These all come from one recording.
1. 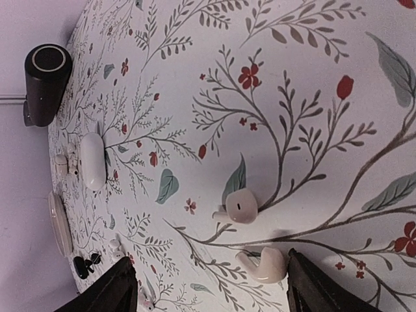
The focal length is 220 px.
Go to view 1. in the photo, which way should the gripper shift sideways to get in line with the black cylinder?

left

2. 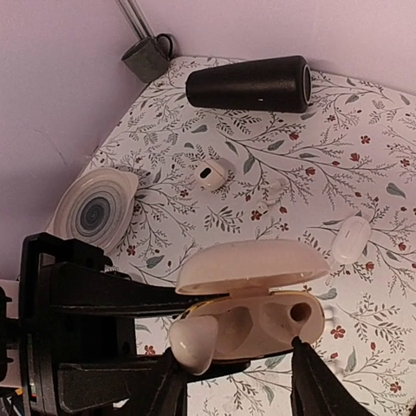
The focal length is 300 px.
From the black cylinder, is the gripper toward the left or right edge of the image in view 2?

left

